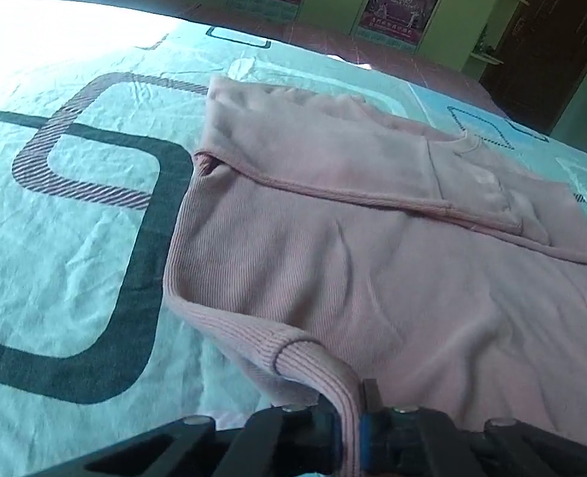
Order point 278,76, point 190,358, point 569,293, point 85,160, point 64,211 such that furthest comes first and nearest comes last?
point 278,76
point 569,293
point 85,160
point 64,211
point 190,358

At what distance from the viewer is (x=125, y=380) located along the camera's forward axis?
202mm

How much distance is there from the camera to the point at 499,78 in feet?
10.01

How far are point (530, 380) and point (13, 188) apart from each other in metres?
0.39

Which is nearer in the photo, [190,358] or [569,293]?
[190,358]

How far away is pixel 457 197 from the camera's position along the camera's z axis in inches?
16.89

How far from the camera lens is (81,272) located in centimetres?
24.4

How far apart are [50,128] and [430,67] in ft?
6.39

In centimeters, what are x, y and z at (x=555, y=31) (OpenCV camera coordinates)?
(193.8, -166.5, 276.9)

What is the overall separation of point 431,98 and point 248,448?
735 mm

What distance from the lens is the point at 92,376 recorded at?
7.79 inches

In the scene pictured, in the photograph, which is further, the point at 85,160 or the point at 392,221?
the point at 392,221

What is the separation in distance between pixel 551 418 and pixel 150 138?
38.0 centimetres

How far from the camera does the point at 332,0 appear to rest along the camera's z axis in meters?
2.35

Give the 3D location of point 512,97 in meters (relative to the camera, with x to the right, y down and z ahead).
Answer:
(1.700, -1.164, 3.153)

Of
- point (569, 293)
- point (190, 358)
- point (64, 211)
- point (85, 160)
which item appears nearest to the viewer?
point (190, 358)

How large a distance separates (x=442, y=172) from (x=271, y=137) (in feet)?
0.61

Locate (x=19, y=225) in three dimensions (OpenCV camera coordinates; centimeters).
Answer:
(-18.1, -1.3, 25.5)

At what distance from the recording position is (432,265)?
34.6cm

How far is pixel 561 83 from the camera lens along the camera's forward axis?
304.0 cm

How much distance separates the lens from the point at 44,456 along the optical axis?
15.8 cm

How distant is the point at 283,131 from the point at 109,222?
21.6cm
